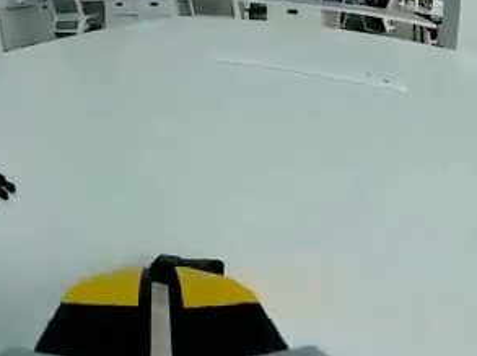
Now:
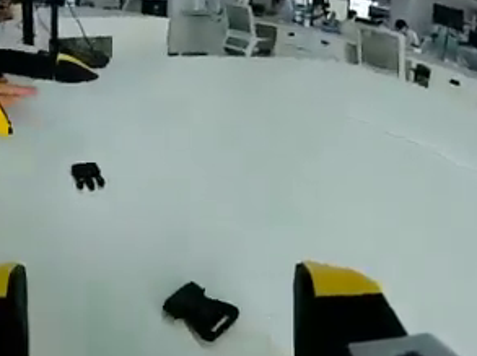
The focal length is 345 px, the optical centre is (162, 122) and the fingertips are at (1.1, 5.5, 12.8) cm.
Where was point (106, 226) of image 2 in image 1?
[33, 231]
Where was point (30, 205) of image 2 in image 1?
out of view
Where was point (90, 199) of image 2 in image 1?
[7, 208]
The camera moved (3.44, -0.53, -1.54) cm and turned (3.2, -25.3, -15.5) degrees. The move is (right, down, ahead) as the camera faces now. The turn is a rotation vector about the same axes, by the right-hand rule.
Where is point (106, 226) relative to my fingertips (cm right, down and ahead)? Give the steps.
In image 1: (33, 231)
Lens distortion: too large to triangulate
Depth by eye ≈ 20.0 cm
Right of the camera ≈ -3.4 cm
Down from the camera ≈ 6.3 cm
Offset = (right, down, depth) - fingertips = (-3.4, 6.3, 20.0) - (1.1, 5.5, 12.8) = (-4.5, 0.8, 7.2) cm
Would closing now pinch that exact spot? no
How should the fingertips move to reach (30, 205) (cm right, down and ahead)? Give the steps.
In image 1: out of view, so can't triangulate
Depth by eye ≈ 20.9 cm
Right of the camera ≈ -8.7 cm
Down from the camera ≈ 5.4 cm
Offset = (right, down, depth) - fingertips = (-8.7, 5.4, 20.9) - (1.1, 5.5, 12.8) = (-9.8, -0.1, 8.1) cm
Would closing now pinch that exact spot? no
